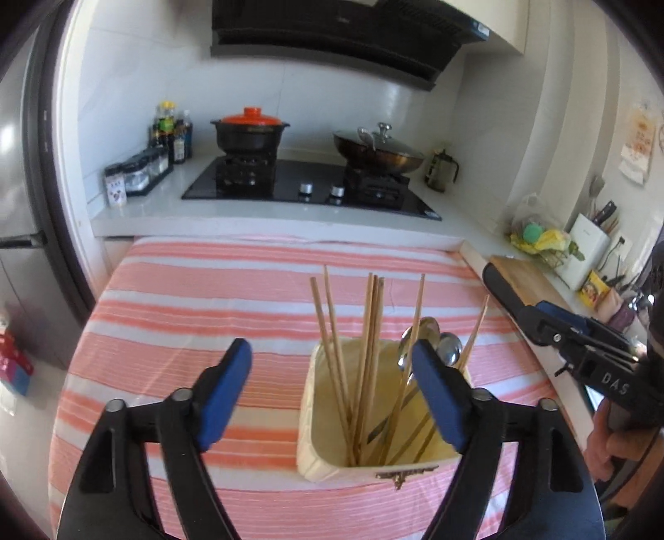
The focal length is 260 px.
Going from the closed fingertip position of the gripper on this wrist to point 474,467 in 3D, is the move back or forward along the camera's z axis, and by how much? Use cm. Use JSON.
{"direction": "back", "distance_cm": 8.3}

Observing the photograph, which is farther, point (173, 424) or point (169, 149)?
point (169, 149)

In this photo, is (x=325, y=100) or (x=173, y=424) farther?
(x=325, y=100)

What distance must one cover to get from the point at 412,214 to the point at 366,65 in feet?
2.013

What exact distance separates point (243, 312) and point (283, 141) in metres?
0.830

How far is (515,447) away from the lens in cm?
25.3

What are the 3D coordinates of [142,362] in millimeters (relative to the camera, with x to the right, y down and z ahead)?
(-263, 123, 274)

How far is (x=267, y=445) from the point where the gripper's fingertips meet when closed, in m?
0.208

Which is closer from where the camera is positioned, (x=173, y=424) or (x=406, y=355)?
(x=173, y=424)

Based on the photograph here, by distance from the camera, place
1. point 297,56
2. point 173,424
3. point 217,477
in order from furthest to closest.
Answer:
point 297,56
point 217,477
point 173,424

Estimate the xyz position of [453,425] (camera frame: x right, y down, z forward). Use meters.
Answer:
(0.043, 0.053, 0.071)

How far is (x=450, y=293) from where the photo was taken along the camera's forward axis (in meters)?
0.536

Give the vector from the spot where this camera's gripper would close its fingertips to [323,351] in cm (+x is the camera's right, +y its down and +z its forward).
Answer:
(-0.6, 3.6, 10.1)

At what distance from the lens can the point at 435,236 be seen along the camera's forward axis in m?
0.650

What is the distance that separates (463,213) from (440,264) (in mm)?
395

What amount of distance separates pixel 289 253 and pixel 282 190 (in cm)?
23.0

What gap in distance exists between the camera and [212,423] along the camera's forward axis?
2.81 inches

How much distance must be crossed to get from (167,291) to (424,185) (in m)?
1.097

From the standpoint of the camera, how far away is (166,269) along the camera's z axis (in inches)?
16.82

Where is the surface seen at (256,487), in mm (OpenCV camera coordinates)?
(-80, 230, 198)

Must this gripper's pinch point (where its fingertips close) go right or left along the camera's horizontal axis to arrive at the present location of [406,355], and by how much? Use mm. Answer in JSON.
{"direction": "right", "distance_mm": 76}

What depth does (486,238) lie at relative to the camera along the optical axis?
727 millimetres

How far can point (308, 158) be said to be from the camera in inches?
39.42

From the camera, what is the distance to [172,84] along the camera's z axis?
2.182 feet

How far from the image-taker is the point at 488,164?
78.3 centimetres

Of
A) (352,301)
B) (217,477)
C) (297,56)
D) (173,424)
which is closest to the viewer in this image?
(173,424)

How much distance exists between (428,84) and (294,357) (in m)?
1.090
